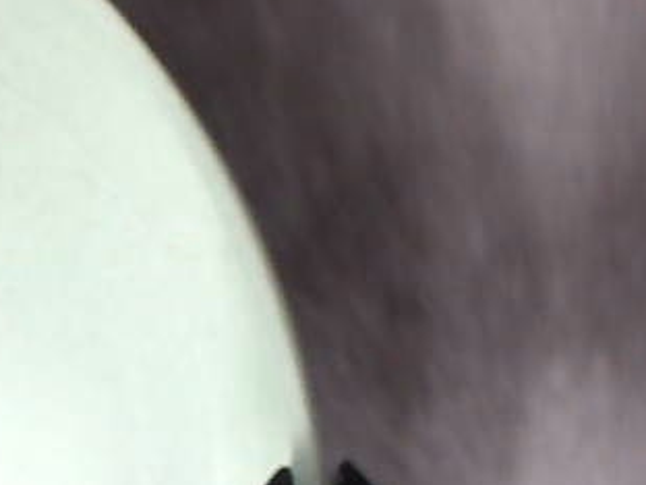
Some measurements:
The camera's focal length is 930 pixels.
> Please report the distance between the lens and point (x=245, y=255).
15.4 centimetres
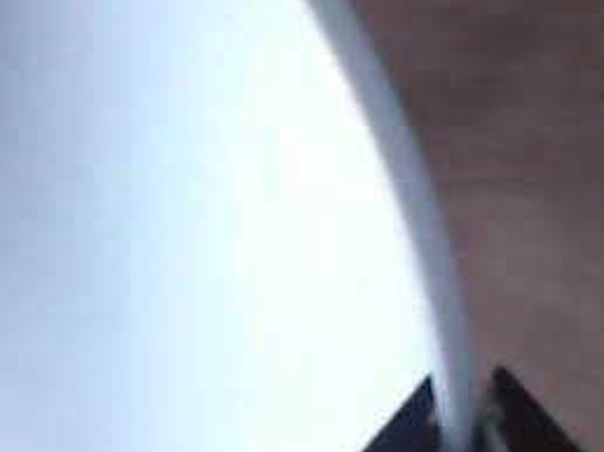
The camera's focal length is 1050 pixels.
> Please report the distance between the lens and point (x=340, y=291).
15.2 centimetres
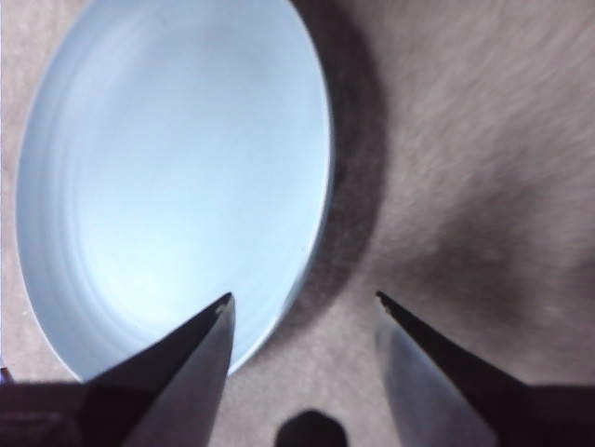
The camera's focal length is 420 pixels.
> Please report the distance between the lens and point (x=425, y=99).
14.6 centimetres
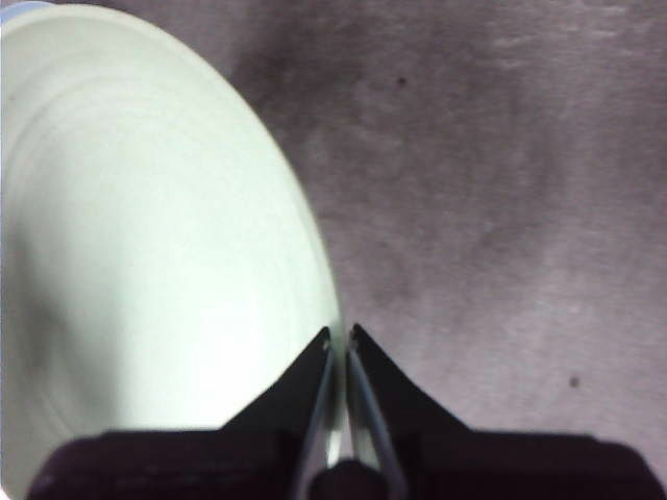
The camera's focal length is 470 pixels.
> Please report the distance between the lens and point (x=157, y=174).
17.2 centimetres
